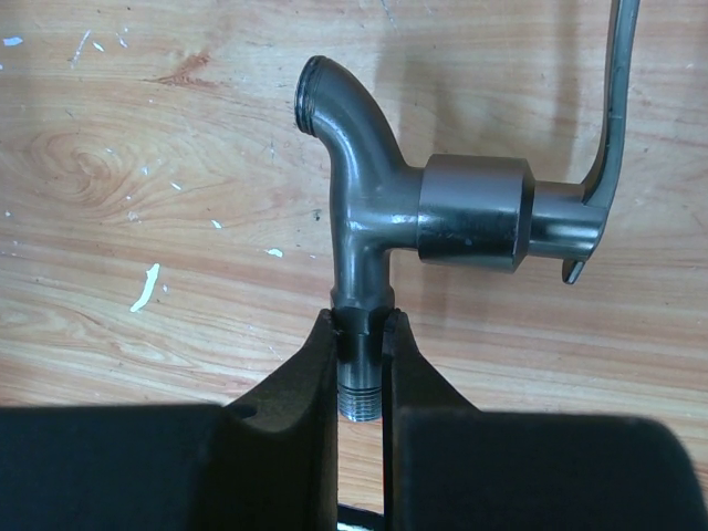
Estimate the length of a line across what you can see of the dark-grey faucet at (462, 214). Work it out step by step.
Physical size ≈ 7.0 cm
Opposite edges: (332, 234), (614, 192)
Size in pixels = sqrt((614 - 332)^2 + (234 - 192)^2) = 285 px
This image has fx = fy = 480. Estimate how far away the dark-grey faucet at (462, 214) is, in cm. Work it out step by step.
Distance = focal length * physical size / size in pixels = 480 * 7.0 / 285 = 11.8 cm
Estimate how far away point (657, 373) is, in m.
0.17
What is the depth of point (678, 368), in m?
0.17
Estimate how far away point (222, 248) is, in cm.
19.3
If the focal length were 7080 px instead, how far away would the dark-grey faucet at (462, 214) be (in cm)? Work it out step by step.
Distance = focal length * physical size / size in pixels = 7080 * 7.0 / 285 = 173.9 cm
